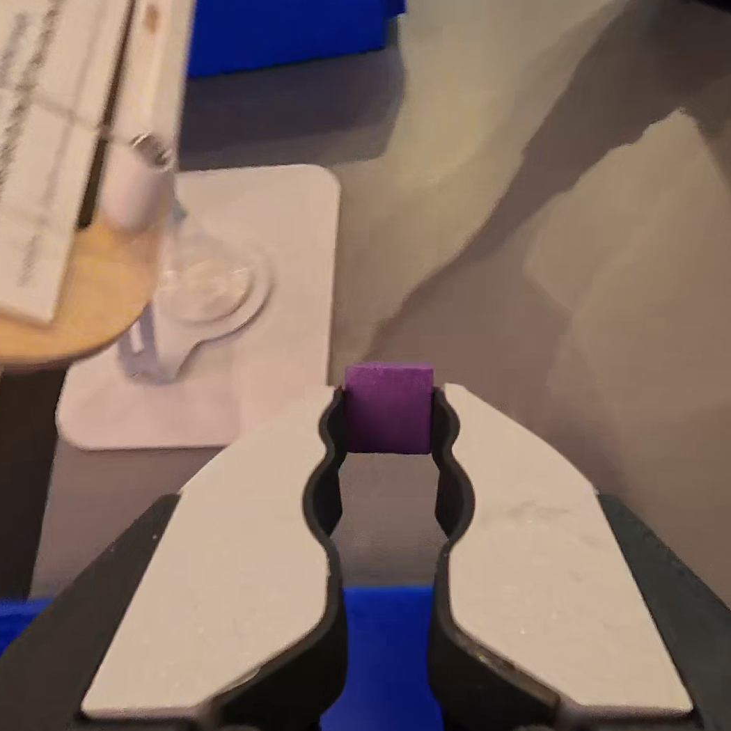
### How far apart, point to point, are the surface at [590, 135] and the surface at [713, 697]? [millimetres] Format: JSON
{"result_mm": 446}

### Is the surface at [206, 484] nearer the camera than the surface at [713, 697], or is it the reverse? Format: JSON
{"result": "surface at [713, 697]"}

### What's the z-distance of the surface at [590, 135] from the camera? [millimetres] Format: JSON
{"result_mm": 434}

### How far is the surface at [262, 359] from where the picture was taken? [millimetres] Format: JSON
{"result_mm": 360}

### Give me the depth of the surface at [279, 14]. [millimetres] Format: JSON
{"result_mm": 481}

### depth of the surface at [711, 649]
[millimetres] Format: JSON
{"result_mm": 62}

